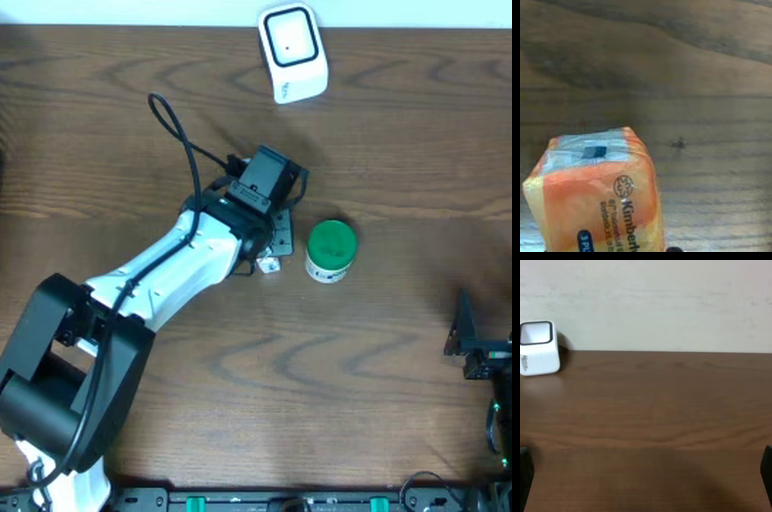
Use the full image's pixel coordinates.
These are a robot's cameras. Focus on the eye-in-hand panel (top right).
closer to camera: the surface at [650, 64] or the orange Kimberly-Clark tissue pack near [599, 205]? the orange Kimberly-Clark tissue pack near [599, 205]
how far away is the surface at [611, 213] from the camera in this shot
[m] about 0.079 metres
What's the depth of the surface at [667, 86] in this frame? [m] about 0.135 metres
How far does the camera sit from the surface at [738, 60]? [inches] about 5.5 inches
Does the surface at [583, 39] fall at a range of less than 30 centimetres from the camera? yep
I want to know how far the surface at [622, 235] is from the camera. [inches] about 3.1 inches
